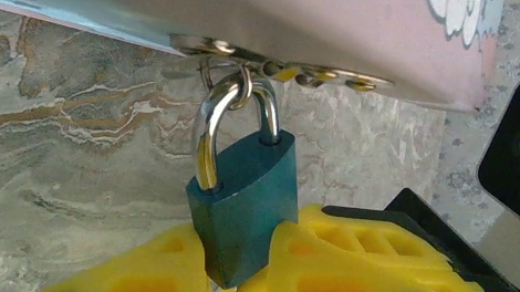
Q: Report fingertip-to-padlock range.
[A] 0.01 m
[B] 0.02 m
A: B
